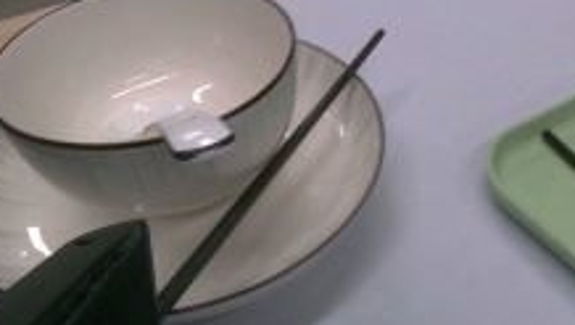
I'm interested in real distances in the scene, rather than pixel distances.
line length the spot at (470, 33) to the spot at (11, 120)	26.1 centimeters
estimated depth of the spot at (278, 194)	26.0 centimeters
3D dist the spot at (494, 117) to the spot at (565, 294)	11.2 centimeters
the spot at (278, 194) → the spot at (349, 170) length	3.4 centimeters
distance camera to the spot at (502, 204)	24.4 centimeters
